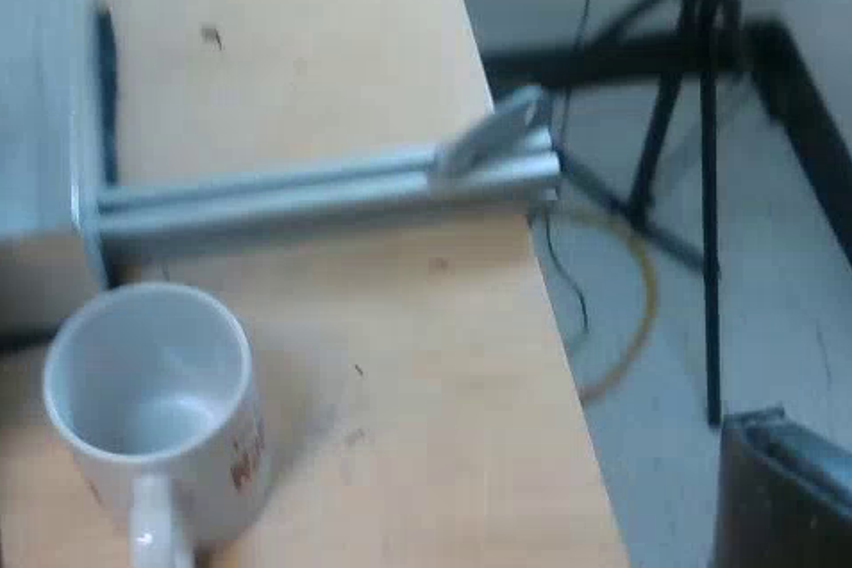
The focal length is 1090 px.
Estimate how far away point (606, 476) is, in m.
1.295
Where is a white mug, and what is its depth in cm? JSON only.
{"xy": [147, 374], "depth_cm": 48.3}
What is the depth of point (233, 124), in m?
0.624
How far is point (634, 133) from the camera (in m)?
1.568
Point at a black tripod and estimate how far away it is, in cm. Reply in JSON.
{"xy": [702, 47], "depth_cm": 117.4}
